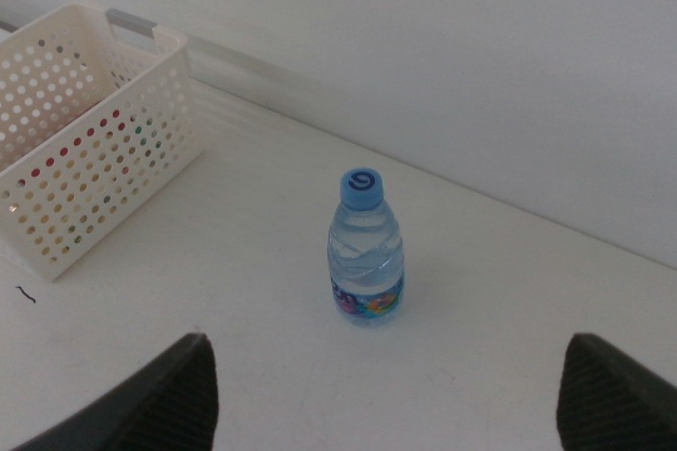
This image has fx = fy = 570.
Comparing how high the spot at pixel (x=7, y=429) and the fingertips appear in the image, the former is lower.
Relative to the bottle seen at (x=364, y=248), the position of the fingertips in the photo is lower.
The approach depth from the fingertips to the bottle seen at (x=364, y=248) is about 12 in.
